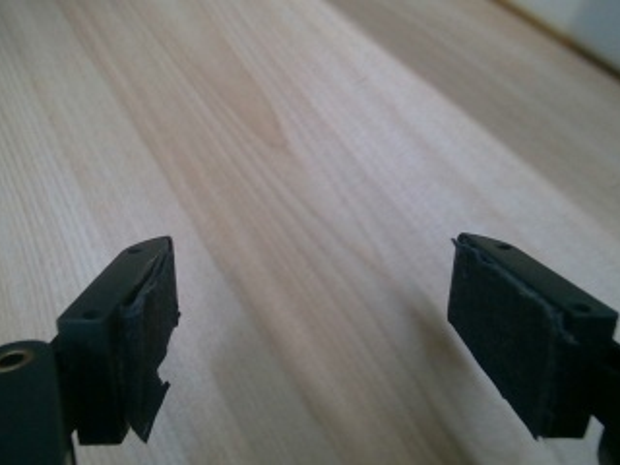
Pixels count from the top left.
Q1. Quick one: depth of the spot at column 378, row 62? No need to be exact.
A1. 15cm

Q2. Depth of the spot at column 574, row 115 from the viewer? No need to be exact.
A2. 14cm

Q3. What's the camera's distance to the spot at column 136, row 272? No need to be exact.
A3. 8cm

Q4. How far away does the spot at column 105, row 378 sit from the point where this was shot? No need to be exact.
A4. 6cm

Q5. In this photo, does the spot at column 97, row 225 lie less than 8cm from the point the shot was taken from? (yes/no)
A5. no

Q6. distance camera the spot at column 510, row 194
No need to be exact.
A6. 13cm

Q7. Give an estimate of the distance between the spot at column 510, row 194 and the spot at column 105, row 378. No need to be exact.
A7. 12cm

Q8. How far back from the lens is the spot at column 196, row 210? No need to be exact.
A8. 13cm

